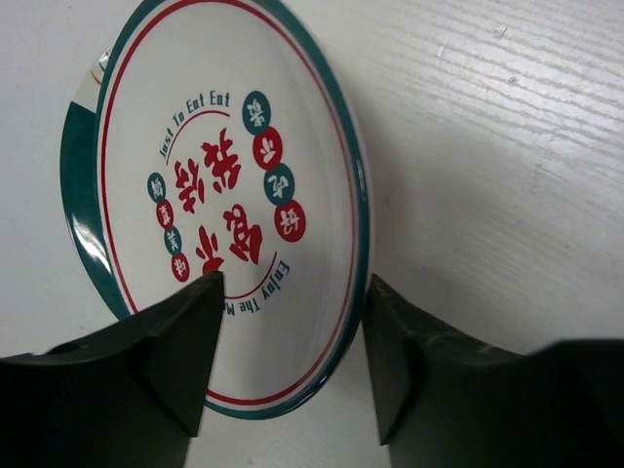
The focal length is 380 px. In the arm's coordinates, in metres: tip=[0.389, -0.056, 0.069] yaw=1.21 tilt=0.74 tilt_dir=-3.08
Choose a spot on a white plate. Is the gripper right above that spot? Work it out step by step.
White plate: at (224, 165)
Spot straight below the gripper: (333, 247)
Gap right in the image: about -0.033 m
Gap up in the image: about 0.043 m
Image right, in the arm's axes = (cos(yaw), sin(yaw)) = (cos(1.21), sin(1.21)) = (0.353, 0.936)
Image up, in the arm's axes = (-sin(yaw), cos(yaw)) = (-0.936, 0.353)
Move = gap right * image right + gap up * image up = -0.033 * (0.353, 0.936) + 0.043 * (-0.936, 0.353) = (-0.052, -0.016) m
New position = tip + move = (0.389, -0.056) + (-0.052, -0.016) = (0.337, -0.072) m
Distance to move = sqrt((-0.052)^2 + (-0.016)^2) = 0.054 m
Lined up (within 0.02 m)? 0.054 >= 0.02, so no
